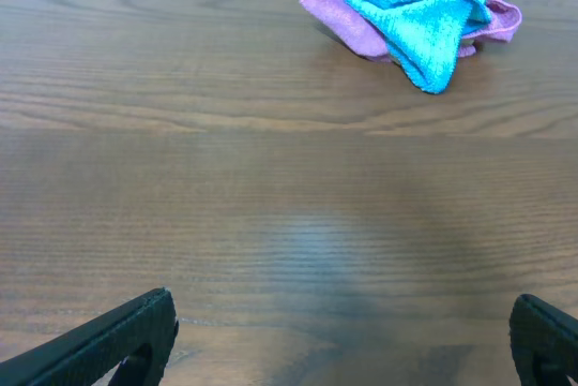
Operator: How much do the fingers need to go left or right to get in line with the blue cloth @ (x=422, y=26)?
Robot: 7.7 centimetres right
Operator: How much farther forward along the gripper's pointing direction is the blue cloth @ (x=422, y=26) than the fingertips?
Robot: Around 29.4 centimetres
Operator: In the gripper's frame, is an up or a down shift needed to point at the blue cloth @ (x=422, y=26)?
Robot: Up
